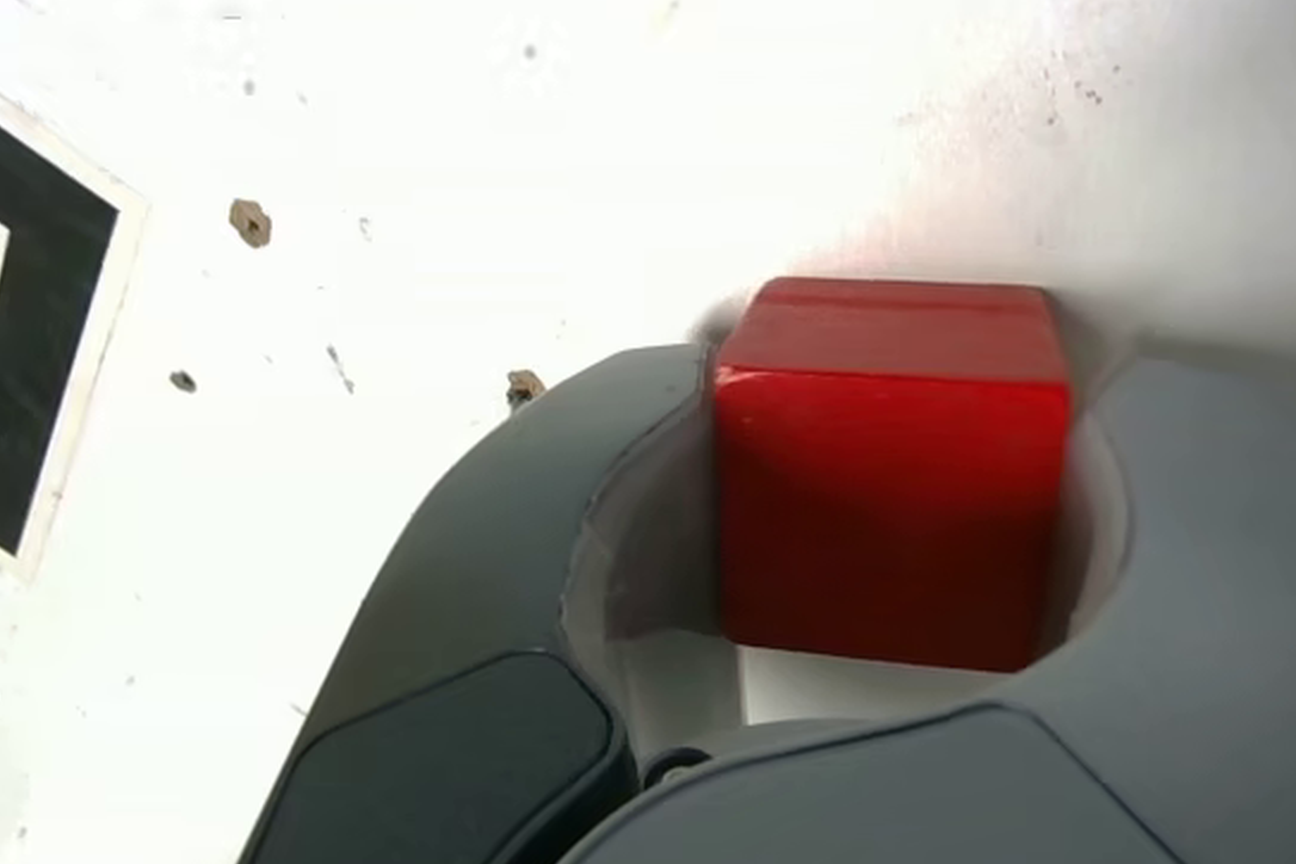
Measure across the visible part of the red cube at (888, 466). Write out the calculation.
Real size: about 5.3 cm
Endpoints: (880, 659), (896, 282)
Size in the image = sqrt((896 - 880)^2 + (659 - 282)^2) = 377 px
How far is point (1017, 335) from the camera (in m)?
0.113
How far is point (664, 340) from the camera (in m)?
0.152
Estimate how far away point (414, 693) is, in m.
0.073
